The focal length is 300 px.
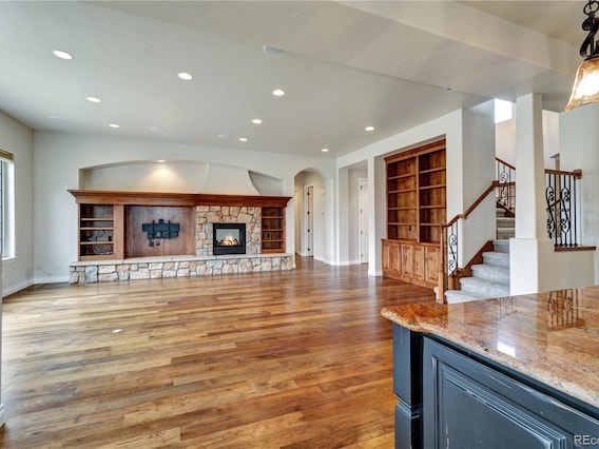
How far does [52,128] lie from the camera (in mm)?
5895

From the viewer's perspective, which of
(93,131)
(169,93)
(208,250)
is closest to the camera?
(169,93)

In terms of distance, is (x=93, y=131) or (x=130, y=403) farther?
(x=93, y=131)

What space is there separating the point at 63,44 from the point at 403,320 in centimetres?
397

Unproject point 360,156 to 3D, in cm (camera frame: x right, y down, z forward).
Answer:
(149, -167, 729)

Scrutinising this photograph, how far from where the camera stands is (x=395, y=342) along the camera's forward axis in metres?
1.16

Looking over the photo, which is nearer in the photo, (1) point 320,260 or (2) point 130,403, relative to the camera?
(2) point 130,403

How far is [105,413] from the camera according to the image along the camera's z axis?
2.00m

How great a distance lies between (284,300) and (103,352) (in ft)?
7.95

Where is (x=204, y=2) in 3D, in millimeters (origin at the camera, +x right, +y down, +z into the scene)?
(-607, -1417, 1918)

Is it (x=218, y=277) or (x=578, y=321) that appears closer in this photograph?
(x=578, y=321)

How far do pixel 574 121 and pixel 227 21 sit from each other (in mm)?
4683

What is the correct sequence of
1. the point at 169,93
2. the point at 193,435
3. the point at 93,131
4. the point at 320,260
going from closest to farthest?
the point at 193,435, the point at 169,93, the point at 93,131, the point at 320,260

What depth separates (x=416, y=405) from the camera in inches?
42.9

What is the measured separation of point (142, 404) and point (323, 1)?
295 cm

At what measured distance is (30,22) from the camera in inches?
106

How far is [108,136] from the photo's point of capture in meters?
6.42

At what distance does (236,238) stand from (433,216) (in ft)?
15.3

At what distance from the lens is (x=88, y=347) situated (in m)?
3.05

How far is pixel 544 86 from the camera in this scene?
317 centimetres

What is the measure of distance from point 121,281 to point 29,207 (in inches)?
88.3

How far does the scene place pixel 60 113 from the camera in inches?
198

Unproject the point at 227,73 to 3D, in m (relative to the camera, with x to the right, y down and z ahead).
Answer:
(-0.86, -1.81, 3.58)
